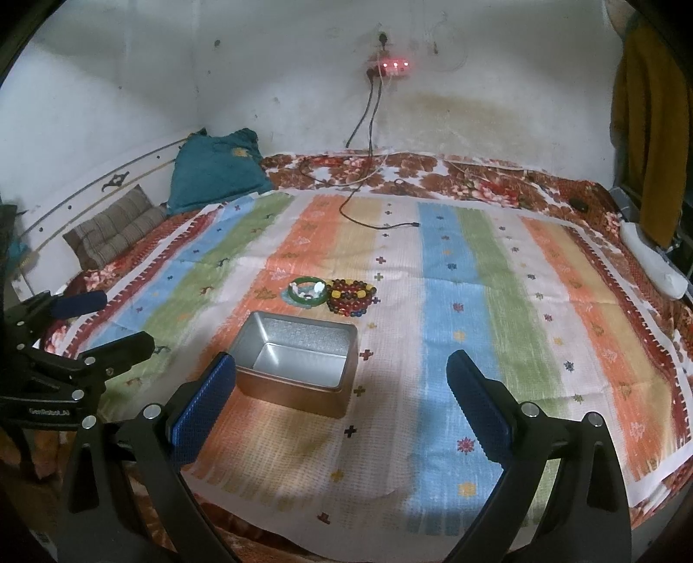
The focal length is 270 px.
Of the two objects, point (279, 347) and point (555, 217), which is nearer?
point (279, 347)

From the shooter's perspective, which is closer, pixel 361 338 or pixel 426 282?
pixel 361 338

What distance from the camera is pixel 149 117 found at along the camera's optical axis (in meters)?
0.77

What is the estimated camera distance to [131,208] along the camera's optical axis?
0.69 m

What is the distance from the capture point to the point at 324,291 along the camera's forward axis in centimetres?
45.1

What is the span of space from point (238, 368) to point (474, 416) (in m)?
0.25

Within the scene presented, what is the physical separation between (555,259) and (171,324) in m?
0.86

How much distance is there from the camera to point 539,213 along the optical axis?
28.46 inches

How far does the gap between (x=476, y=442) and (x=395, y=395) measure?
0.382ft

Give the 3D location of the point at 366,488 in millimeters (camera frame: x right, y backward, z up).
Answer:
(20, -206, -203)

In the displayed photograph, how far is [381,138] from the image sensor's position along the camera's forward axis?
1.00 metres

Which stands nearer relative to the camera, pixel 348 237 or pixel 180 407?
pixel 180 407

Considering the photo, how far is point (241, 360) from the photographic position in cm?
30.6

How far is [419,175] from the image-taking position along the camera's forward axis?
900mm

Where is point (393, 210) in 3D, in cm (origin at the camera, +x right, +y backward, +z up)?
(13.1, -71.2, 20.1)

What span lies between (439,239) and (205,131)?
1.29 meters

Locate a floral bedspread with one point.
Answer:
(477, 173)

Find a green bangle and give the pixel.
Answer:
(306,291)

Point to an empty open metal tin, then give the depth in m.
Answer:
(299,360), 0.346 m

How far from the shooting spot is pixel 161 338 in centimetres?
37.0
